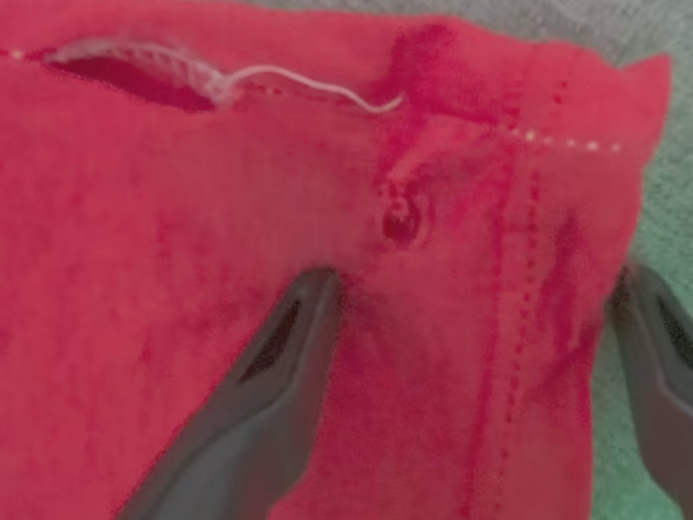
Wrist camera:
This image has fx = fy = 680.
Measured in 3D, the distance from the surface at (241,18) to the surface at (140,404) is 6 cm.
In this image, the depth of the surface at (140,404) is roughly 10 cm.
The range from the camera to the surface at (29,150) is 10 cm.
